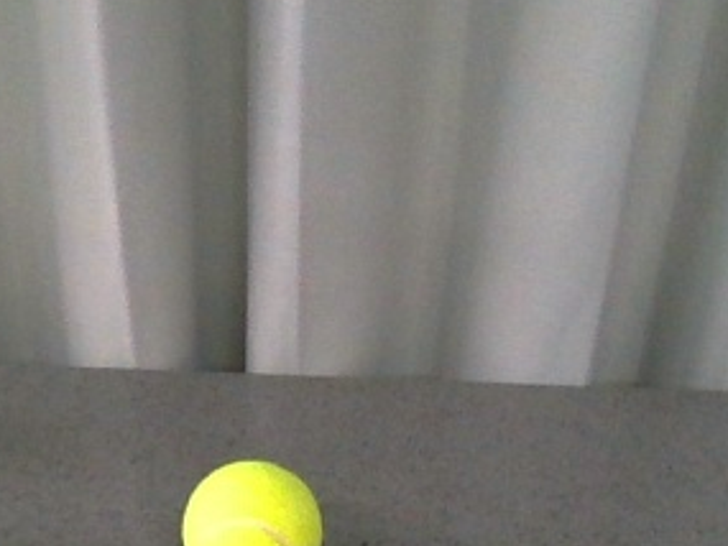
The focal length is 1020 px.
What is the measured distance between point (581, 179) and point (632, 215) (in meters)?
0.057

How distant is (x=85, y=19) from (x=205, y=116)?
97 millimetres

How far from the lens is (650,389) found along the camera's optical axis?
724 mm

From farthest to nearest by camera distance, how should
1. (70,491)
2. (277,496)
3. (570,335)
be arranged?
(570,335) > (70,491) > (277,496)

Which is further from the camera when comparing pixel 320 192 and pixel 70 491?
pixel 320 192

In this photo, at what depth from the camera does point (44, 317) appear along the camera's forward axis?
706 mm

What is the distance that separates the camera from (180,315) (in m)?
0.693

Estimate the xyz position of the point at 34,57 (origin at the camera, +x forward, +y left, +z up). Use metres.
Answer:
(0.616, 0.201, 0.131)

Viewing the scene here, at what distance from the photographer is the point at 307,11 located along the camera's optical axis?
0.583m

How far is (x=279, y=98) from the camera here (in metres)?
0.611

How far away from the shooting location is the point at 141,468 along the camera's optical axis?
23.14 inches

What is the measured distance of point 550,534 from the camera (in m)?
0.561

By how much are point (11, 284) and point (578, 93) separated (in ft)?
1.298

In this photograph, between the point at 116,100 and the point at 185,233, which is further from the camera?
the point at 185,233

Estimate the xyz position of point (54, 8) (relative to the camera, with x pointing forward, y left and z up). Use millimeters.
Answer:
(591, 180, 153)

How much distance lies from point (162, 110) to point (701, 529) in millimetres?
395

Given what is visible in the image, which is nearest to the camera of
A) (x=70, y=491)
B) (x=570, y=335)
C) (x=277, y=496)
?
(x=277, y=496)

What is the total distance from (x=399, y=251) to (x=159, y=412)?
0.626 ft

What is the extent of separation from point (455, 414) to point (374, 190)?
157 mm

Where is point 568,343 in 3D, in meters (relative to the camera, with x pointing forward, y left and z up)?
(0.702, -0.136, -0.048)

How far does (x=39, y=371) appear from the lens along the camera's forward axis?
27.09 inches

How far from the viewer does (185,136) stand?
25.13 inches
